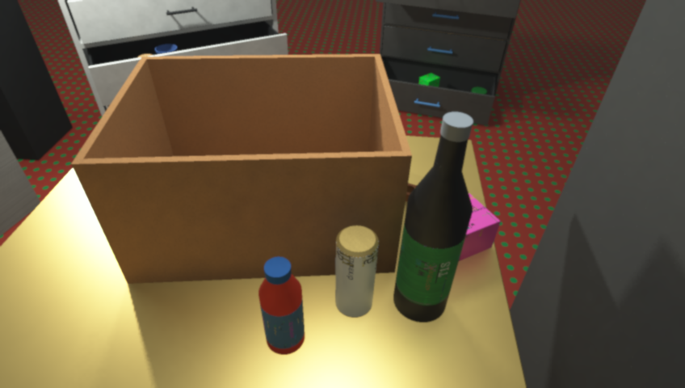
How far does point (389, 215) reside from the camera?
0.60 meters

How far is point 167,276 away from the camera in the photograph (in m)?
0.65

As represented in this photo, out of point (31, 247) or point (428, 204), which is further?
point (31, 247)

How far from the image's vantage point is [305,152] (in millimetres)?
880

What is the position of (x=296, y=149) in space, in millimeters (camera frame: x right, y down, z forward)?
(-90, -86, 875)

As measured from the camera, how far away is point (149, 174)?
534 mm

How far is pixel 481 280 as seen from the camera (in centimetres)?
67.7

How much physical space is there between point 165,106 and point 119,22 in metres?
1.04

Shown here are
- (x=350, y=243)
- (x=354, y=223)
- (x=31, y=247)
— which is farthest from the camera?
(x=31, y=247)

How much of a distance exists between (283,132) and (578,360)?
0.75 metres

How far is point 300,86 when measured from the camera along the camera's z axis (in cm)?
78.8

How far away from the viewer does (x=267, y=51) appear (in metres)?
1.75

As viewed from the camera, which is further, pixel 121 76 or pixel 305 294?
pixel 121 76

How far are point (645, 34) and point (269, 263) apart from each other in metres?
0.74

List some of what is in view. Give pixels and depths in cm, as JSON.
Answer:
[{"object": "can", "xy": [355, 270], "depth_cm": 55.2}, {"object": "bottle", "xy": [282, 307], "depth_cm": 51.3}]

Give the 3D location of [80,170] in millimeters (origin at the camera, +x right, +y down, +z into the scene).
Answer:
(-307, -28, 523)

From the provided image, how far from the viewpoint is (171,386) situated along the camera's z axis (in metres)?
0.54

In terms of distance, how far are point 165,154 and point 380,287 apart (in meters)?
0.46
